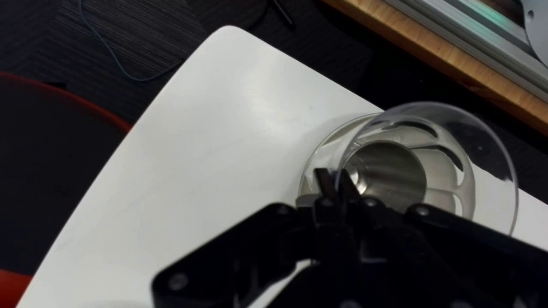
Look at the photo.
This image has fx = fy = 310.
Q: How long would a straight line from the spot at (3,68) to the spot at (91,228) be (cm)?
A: about 112 cm
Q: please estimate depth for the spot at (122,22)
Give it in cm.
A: about 115 cm
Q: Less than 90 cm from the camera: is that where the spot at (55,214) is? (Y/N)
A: Y
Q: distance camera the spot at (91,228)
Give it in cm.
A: about 41 cm
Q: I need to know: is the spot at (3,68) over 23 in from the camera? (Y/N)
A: Y
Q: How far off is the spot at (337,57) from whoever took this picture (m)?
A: about 1.21 m
